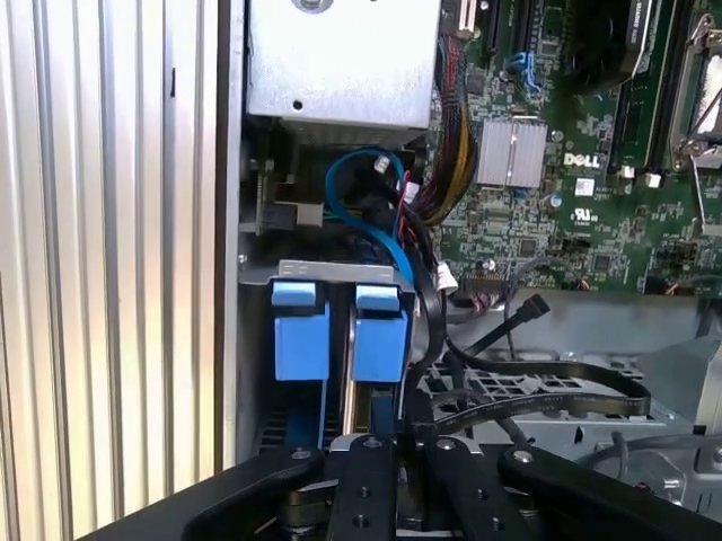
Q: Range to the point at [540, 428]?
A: Approx. 10.1 inches
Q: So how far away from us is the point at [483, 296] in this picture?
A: Approx. 12.3 inches
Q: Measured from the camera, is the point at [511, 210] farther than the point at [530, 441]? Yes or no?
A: Yes
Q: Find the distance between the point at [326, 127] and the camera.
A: Approx. 6.4 inches
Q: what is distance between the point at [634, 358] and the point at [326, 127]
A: Approx. 12.8 inches
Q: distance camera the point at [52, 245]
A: Approx. 12.0 inches
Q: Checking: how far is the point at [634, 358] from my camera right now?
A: Approx. 13.9 inches
